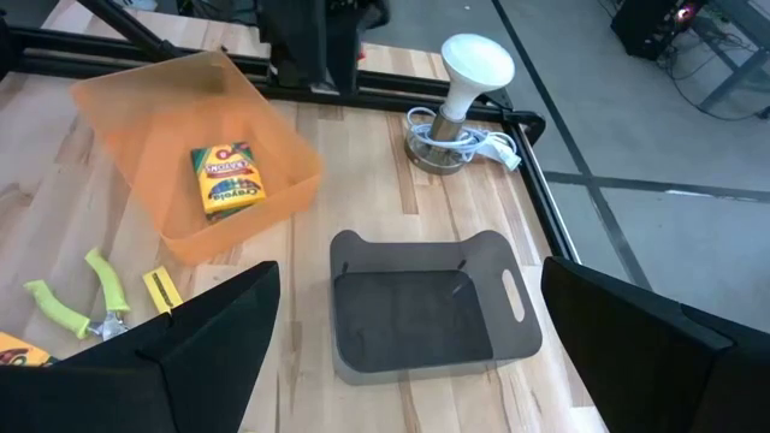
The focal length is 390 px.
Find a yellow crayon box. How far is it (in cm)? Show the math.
Location: (223, 162)
Edge pixels: (200, 186), (257, 170)
Size in pixels = √((257 - 200)² + (186 - 170)²) = 59 px
Real size ≈ 6.7 cm
Depth = focal length · real size / size in pixels = 390 · 6.7 / 59 = 44.3 cm
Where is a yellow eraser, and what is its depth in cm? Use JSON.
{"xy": [159, 283], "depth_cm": 38.9}
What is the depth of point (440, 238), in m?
0.512
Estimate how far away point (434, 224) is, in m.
0.522
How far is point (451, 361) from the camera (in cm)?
41.9
